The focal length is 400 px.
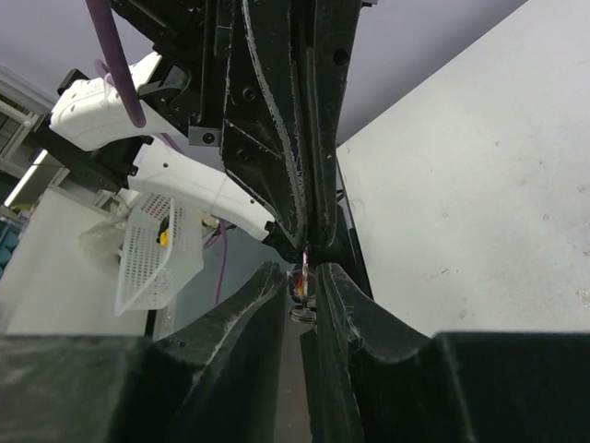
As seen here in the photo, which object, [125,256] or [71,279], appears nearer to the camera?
[125,256]

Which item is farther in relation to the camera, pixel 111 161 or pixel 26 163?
pixel 26 163

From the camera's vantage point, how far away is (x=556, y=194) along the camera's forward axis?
17.59 inches

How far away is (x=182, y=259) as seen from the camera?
89.0 centimetres

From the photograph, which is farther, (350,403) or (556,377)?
(350,403)

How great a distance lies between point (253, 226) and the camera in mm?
553

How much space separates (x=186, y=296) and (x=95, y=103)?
24.85 inches

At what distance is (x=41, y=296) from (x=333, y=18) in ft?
8.76

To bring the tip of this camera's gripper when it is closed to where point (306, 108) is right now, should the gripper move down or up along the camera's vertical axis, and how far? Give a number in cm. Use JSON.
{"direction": "up", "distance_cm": 6.4}

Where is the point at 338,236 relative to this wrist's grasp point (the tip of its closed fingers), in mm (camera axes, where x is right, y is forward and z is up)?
(70, 500, -7)

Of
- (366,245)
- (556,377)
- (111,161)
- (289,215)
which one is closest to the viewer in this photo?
(556,377)

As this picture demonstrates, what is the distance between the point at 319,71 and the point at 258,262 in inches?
25.49

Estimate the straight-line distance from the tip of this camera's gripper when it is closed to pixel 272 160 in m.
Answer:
0.06

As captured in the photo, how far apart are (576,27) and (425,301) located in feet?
1.41

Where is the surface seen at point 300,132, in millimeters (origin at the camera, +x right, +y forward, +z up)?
(2, 157, 35)

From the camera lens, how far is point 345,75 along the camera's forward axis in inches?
6.79

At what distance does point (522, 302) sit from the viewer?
41.9cm

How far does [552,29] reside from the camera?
55.6cm

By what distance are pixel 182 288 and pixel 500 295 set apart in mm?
725

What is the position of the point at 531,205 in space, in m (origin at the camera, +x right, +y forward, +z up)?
(0.279, 0.461, 0.019)

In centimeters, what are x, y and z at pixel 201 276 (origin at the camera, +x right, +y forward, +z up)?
(-21.8, 94.2, -12.8)

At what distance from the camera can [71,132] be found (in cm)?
42.9

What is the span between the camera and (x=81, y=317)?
7.928 ft

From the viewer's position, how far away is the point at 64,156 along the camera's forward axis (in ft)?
1.52

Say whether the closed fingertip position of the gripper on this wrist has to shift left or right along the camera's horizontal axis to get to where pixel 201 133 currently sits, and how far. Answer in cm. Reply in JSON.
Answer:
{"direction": "left", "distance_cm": 4.9}

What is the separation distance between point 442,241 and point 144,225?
887 mm

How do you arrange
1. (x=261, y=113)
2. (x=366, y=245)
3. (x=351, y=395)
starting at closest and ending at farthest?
1. (x=351, y=395)
2. (x=261, y=113)
3. (x=366, y=245)
